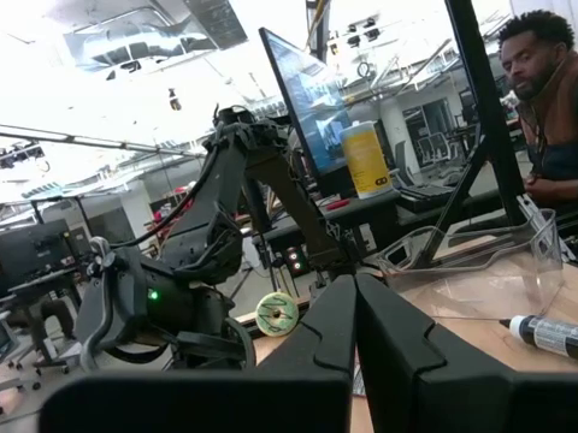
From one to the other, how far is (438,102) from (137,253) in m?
5.184

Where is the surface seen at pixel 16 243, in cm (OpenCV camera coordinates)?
(-261.6, 26.2, 393.1)

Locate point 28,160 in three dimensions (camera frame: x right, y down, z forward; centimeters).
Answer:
(-330.1, -71.1, 519.2)

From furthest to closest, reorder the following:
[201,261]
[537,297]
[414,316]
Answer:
1. [537,297]
2. [201,261]
3. [414,316]

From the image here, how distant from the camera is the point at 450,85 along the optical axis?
4798 millimetres

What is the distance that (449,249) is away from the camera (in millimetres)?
749

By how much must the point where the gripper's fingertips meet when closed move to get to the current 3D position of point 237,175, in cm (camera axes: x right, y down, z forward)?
(-8.1, -7.2, 38.6)

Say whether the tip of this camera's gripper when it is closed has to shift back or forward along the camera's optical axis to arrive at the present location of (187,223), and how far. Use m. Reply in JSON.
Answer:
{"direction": "forward", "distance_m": 0.315}

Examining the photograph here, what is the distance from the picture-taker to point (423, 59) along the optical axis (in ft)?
15.780

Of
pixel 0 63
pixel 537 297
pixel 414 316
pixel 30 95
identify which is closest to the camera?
pixel 414 316

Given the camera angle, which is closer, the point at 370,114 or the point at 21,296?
the point at 21,296

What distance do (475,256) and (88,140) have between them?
17.545ft

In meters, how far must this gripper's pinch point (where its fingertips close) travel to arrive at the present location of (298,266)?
1.102

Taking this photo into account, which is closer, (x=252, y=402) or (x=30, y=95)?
(x=252, y=402)

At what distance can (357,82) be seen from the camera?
16.340 feet

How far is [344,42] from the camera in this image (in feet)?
16.121

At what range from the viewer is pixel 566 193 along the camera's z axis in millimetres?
907

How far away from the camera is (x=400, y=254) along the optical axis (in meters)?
0.809

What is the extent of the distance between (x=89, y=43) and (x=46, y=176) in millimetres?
2132

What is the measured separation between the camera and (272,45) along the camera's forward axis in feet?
3.933

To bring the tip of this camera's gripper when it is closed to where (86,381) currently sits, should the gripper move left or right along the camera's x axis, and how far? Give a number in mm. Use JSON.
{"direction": "left", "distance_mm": 37}

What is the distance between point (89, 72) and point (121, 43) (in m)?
0.539

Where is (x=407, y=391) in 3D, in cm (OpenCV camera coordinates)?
(1.9, 2.9, 6.2)

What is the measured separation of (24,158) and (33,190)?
0.418 meters

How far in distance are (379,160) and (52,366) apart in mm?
4497

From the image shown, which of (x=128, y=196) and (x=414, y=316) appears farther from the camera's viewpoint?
(x=128, y=196)

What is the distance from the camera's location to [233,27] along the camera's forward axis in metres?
4.191
